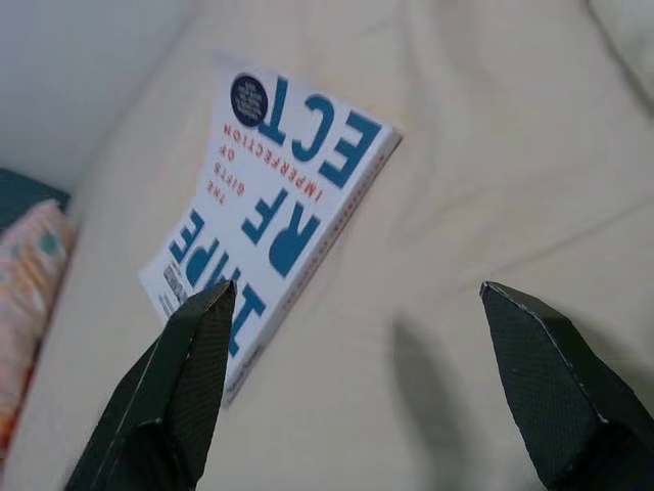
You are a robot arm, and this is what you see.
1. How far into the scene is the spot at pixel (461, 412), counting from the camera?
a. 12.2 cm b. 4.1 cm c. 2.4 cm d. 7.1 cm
a.
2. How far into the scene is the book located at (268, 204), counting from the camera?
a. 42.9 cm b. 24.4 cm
b.
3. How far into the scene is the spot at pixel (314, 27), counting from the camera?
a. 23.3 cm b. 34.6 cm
b.
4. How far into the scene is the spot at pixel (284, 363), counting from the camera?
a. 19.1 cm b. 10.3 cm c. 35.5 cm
a.
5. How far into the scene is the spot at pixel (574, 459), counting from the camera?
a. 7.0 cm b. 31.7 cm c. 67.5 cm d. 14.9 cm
a.
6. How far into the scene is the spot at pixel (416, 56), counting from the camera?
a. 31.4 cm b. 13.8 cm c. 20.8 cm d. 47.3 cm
c.
